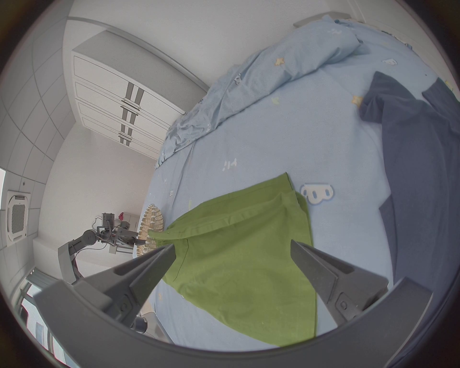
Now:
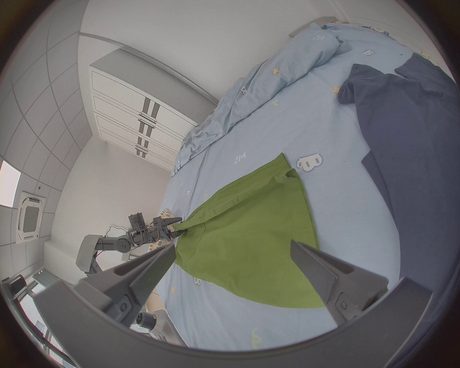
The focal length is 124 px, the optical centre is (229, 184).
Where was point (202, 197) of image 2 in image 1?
[186, 203]
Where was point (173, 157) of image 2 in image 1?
[158, 145]
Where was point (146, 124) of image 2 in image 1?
[129, 111]
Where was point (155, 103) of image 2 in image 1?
[139, 89]
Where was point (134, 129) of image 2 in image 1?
[117, 116]
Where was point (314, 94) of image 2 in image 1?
[327, 99]
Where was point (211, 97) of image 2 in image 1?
[201, 83]
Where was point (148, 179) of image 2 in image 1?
[133, 168]
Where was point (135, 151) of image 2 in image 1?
[119, 139]
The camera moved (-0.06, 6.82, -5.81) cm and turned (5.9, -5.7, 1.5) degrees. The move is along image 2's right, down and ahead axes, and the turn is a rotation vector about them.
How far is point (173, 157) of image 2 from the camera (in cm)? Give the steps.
Match in image 1: (158, 145)
Lens distortion: too large to triangulate
Depth ≈ 196.6 cm
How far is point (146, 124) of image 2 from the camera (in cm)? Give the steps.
Match in image 1: (129, 111)
Lens distortion: too large to triangulate
Depth ≈ 132.9 cm
